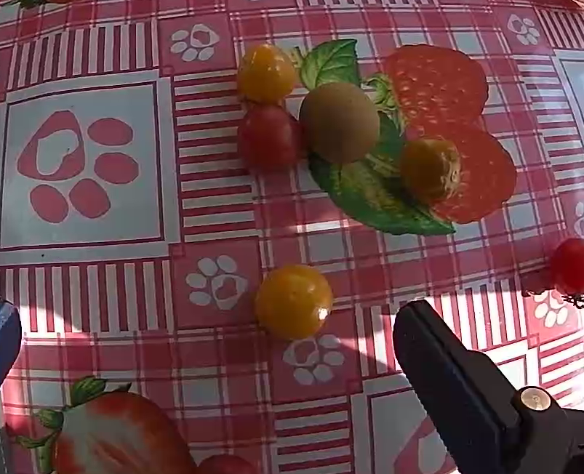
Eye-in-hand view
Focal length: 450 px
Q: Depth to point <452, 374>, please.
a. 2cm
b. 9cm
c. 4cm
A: b.
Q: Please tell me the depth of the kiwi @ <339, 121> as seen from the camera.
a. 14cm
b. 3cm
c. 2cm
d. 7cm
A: a.
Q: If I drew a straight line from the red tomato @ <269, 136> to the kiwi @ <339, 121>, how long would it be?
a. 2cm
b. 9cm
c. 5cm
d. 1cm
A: a.
